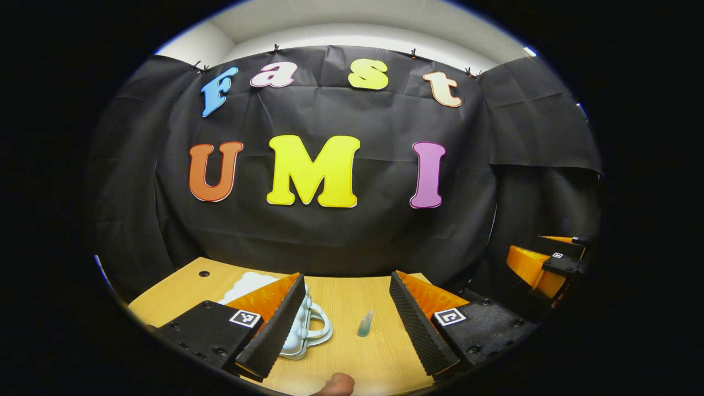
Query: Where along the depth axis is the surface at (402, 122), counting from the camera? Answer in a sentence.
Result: The estimated depth of the surface at (402, 122) from the camera is 24.7 inches.
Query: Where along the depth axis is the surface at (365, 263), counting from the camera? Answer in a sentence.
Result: The estimated depth of the surface at (365, 263) from the camera is 25.8 inches.
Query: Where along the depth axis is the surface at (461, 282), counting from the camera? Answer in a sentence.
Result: The estimated depth of the surface at (461, 282) from the camera is 25.3 inches.
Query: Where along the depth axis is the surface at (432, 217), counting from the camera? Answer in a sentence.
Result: The estimated depth of the surface at (432, 217) from the camera is 25.7 inches.
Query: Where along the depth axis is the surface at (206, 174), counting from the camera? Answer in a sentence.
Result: The estimated depth of the surface at (206, 174) from the camera is 22.4 inches.
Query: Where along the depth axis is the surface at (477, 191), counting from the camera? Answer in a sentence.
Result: The estimated depth of the surface at (477, 191) from the camera is 24.6 inches.
